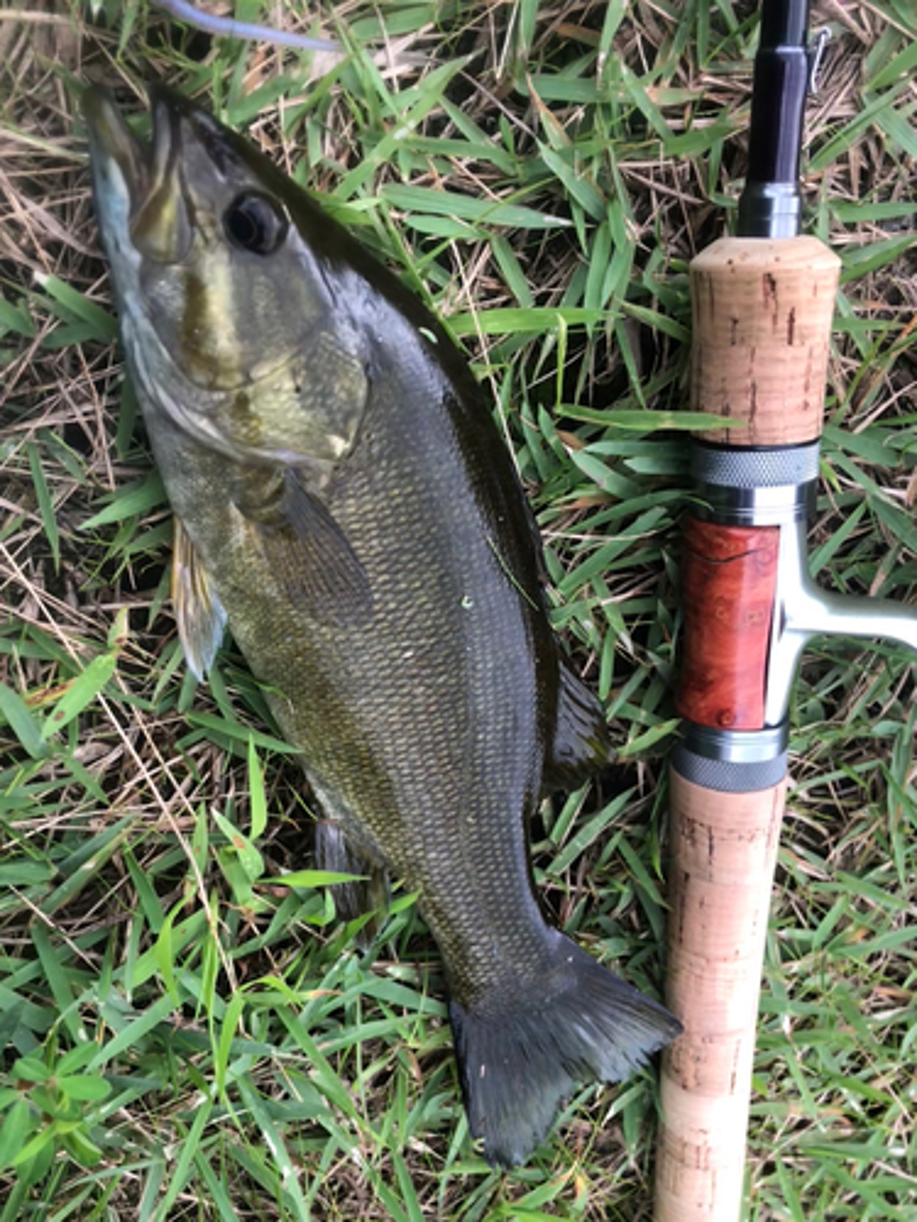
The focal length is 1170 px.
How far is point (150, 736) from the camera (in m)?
0.273
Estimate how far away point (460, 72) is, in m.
0.264
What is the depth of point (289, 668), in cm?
25.3
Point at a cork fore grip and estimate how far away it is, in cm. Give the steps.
Pixel: (764, 336)
Endpoints: (759, 443), (766, 240)
Size in the image = √((766 - 759)² + (443 - 240)²) = 203 px
Real size ≈ 4.3 cm
Distance from the camera = focal length · real size / size in the image = 1170 · 4.3 / 203 = 24.8 cm
